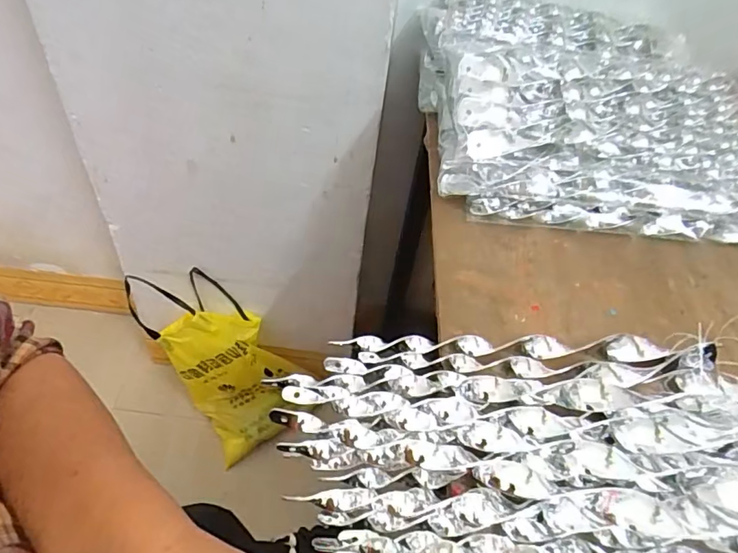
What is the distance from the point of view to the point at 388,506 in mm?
282

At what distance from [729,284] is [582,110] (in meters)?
0.214

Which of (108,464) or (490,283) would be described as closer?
(108,464)

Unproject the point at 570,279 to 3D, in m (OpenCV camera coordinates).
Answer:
(0.180, 0.002, 0.453)

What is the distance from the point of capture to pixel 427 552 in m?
0.270

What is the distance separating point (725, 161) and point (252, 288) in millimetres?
746

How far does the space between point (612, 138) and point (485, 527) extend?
0.364m

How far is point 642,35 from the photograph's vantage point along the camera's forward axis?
623 mm

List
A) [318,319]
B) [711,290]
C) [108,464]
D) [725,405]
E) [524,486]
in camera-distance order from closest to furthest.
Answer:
[108,464], [524,486], [725,405], [711,290], [318,319]

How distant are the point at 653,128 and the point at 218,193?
59.5 cm

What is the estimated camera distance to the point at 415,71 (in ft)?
2.458

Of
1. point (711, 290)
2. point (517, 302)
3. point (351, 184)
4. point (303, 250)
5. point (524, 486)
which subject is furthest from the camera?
point (303, 250)

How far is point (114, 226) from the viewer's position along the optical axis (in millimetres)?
855

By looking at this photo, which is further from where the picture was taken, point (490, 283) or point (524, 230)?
point (524, 230)

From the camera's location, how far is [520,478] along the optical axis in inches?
11.02

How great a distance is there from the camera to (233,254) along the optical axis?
89.1 centimetres

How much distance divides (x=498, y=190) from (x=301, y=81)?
31.5cm

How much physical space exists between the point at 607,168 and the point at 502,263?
144mm

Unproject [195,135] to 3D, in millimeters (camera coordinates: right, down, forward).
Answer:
(-250, -203, 692)

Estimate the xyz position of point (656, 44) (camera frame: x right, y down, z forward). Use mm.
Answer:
(354, -288, 613)

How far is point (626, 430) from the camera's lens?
30.3cm

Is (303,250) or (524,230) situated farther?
(303,250)

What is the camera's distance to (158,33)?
603 mm
